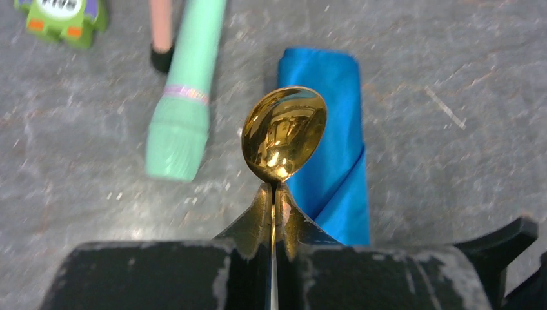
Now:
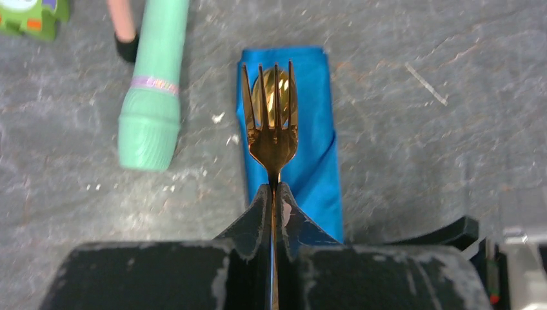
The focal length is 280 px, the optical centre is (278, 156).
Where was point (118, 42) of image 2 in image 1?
[153, 53]
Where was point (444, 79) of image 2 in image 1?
[462, 103]
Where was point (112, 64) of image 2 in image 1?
[143, 74]
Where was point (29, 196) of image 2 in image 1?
[49, 203]
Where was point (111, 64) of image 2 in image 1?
[142, 74]
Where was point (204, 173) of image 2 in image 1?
[227, 186]
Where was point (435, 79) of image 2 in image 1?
[454, 102]
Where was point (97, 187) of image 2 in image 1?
[118, 196]
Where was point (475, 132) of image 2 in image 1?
[492, 156]
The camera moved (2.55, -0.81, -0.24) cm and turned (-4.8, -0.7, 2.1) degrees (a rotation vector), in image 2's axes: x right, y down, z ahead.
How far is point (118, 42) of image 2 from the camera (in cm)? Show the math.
Same point in image 1: (153, 53)
Lens distortion: small
With the camera's turn undone = (153, 53) rotated by (4.8, 0.7, -2.1) degrees = (149, 31)
Parallax in x = 149 - 118 = 31 px
Pixels from centre = 149 - 278 = -129 px
Depth = (focal length * move right - pixels from centre * move ahead) / parallax = (280 * 2.55 - (-129) * (-0.24)) / 31 = (714 - 30.96) / 31 = 683.04 / 31 = 22.0 cm
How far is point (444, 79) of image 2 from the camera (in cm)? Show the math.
Same point in image 1: (462, 103)
Lens distortion: small
With the camera's turn undone = (462, 103) rotated by (4.8, 0.7, -2.1) degrees = (468, 71)
Parallax in x = 468 - 444 = 24 px
Pixels from centre = 468 - 278 = 190 px
Depth = (focal length * move right - pixels from centre * move ahead) / parallax = (280 * 2.55 - 190 * (-0.24)) / 24 = (714 - (-45.6)) / 24 = 759.6 / 24 = 31.7 cm
